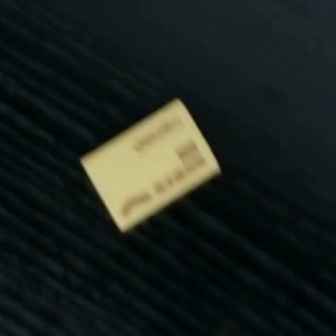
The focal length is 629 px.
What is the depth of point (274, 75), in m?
0.186
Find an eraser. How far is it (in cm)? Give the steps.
Pixel: (150, 163)
Edge pixels: (99, 197), (201, 133)
Apparent size = sqrt((201 - 99)^2 + (197 - 133)^2) = 120 px
Physical size: about 3.5 cm
Depth = focal length * physical size / apparent size = 629 * 3.5 / 120 = 18.3 cm
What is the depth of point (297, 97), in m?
0.186
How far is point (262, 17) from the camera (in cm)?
18.6
